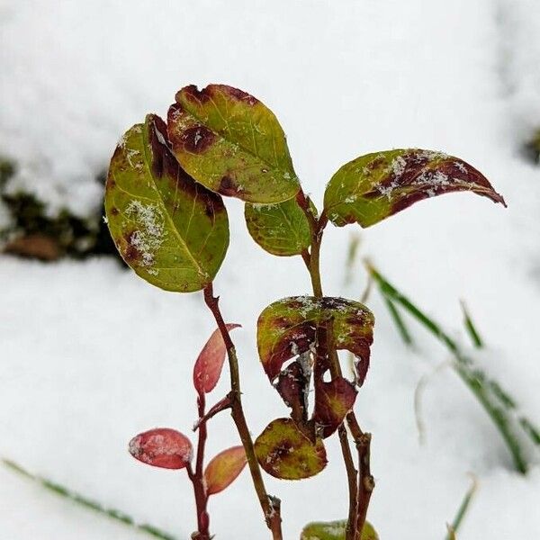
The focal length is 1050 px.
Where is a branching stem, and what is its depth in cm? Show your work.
Position in the image: (361, 438)
Edge pixels: (301, 193), (358, 538)
Size in pixels = sqrt((358 - 301)^2 + (538 - 193)^2) = 350 px
Actual size: about 5.0 cm
Depth = focal length * actual size / size in pixels = 1050 * 5.0 / 350 = 15.0 cm
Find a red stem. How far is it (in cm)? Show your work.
Position in the image: (242, 425)
Edge pixels: (208, 284), (276, 538)
Size in pixels = sqrt((276 - 208)^2 + (538 - 284)^2) = 263 px
Actual size: about 3.9 cm
Depth = focal length * actual size / size in pixels = 1050 * 3.9 / 263 = 15.6 cm
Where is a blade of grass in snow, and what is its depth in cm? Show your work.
Position in the image: (471, 380)
Edge pixels: (368, 263), (528, 464)
Size in pixels = sqrt((528 - 368)^2 + (464 - 263)^2) = 257 px
Actual size: about 5.6 cm
Depth = focal length * actual size / size in pixels = 1050 * 5.6 / 257 = 22.9 cm
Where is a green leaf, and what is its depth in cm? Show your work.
Position in the image: (398, 184)
Edge pixels: (324, 197), (479, 172)
Size in pixels = sqrt((479 - 324)^2 + (197 - 172)^2) = 157 px
Actual size: about 2.1 cm
Depth = focal length * actual size / size in pixels = 1050 * 2.1 / 157 = 14.0 cm
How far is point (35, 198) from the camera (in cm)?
27.7
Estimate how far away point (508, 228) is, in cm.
28.4
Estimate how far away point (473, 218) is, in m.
0.284
